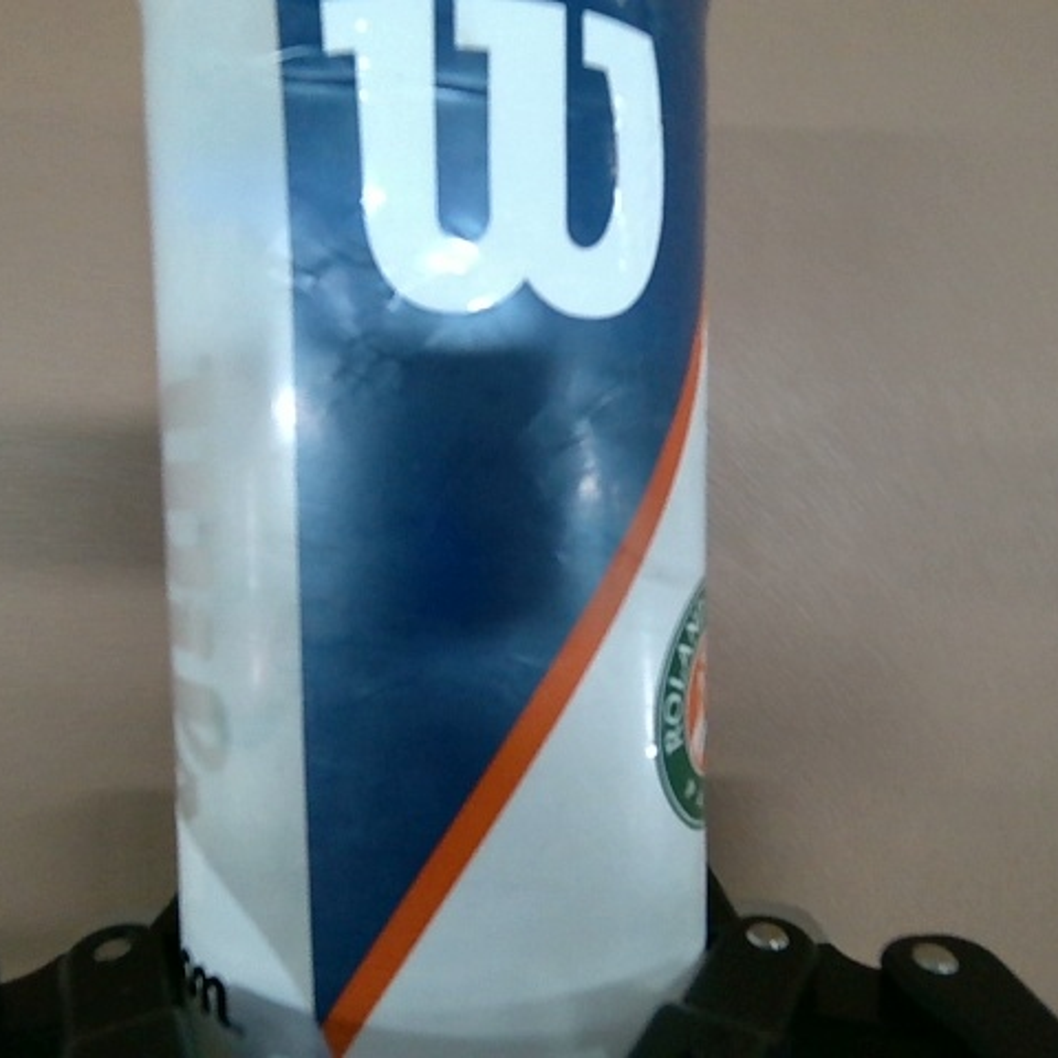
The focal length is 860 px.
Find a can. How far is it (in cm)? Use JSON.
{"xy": [428, 208], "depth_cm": 8.7}
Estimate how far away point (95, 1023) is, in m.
0.090
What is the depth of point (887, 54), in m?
0.160
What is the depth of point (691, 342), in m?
0.097
